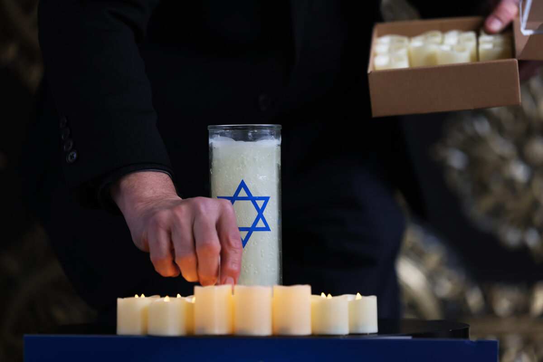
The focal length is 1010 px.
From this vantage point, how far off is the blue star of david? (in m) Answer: 1.15 m
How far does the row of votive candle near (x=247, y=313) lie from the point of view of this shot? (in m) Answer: 0.99 m
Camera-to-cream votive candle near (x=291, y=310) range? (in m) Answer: 1.00 m
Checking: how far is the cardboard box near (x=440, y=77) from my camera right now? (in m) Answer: 1.28 m
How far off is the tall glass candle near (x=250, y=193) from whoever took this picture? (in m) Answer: 1.15 m
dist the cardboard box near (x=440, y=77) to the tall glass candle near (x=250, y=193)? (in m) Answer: 0.31 m
